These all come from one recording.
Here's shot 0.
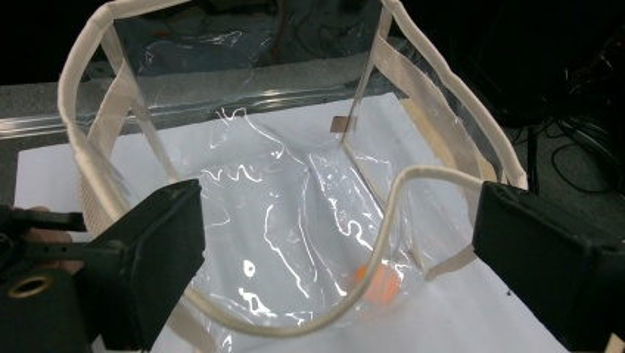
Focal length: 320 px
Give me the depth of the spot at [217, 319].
approx. 4.2 inches

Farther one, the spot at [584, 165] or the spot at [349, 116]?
the spot at [584, 165]

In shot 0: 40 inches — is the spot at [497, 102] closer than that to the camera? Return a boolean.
false

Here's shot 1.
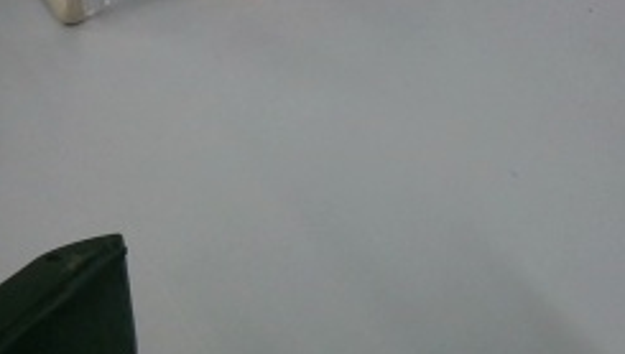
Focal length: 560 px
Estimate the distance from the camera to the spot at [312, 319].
approx. 7.4 inches

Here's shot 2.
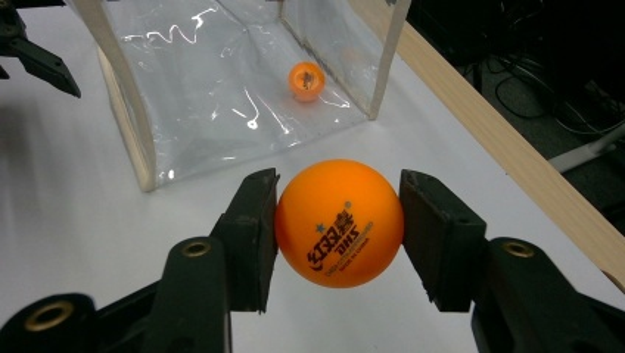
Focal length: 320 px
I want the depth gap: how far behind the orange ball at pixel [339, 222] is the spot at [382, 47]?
approx. 8.1 inches

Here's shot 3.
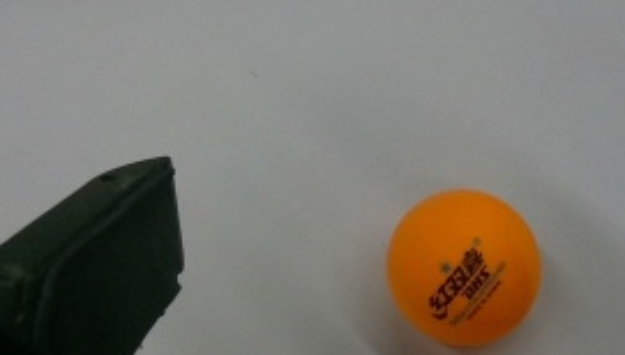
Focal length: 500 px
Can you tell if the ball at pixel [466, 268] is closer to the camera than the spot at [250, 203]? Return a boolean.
true

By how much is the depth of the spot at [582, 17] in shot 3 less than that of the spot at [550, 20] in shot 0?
37.4 inches

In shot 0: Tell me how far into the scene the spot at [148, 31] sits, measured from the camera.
approx. 9.3 inches

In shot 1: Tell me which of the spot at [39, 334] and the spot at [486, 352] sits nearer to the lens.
the spot at [39, 334]

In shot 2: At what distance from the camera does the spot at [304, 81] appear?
approx. 13.2 inches

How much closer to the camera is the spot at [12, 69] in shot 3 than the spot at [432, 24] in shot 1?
3.7 inches

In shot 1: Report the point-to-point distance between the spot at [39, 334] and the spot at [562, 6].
approx. 12.2 inches

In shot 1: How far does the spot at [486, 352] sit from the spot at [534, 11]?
approx. 7.9 inches

